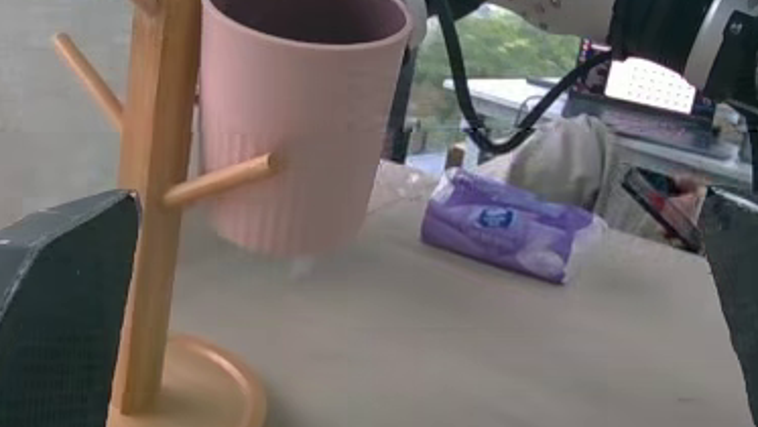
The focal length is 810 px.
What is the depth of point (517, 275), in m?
0.613
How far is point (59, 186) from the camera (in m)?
0.514
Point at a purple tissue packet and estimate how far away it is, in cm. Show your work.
Location: (490, 220)
Opposite edges: (430, 201), (577, 249)
Apparent size = sqrt((577 - 430)^2 + (249 - 201)^2) = 155 px
Actual size: about 11.9 cm
Depth = focal length * actual size / apparent size = 810 * 11.9 / 155 = 62.2 cm
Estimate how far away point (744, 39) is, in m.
0.372
